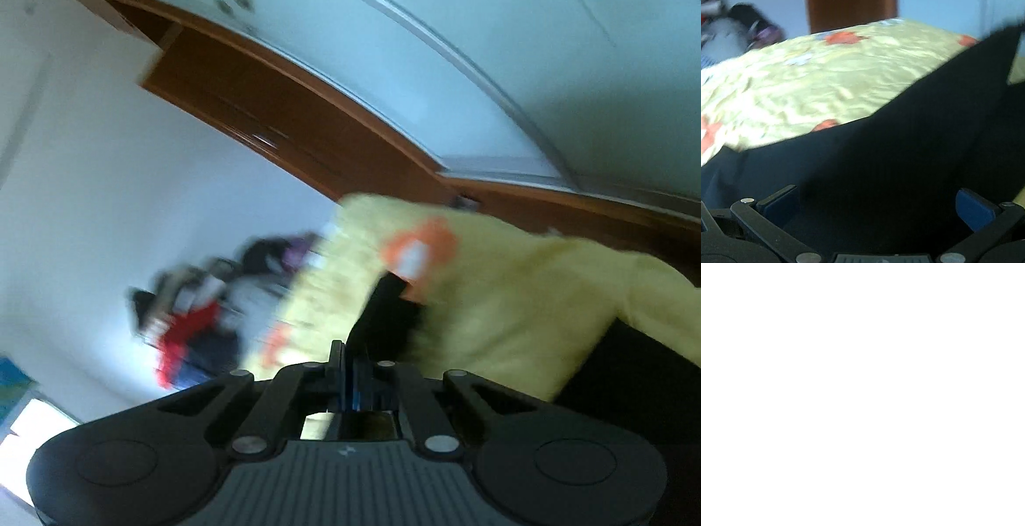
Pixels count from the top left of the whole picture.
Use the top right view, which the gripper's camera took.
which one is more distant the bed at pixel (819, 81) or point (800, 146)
bed at pixel (819, 81)

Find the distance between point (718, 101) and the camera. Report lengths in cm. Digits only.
40.4

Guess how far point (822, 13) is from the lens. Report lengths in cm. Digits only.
229.9

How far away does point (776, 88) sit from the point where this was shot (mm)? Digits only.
415

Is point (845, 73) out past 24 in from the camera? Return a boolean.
False

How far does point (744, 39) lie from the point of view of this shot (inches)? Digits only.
69.2

